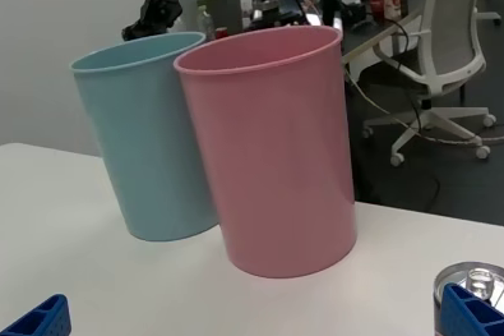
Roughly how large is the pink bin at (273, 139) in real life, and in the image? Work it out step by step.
Physical size: about 26.6 cm
Opposite edges: (256, 32), (276, 276)
Apparent size = sqrt((276 - 256)^2 + (276 - 32)^2) = 245 px
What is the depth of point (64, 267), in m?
0.598
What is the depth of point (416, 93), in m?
2.571
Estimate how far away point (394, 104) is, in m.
3.206
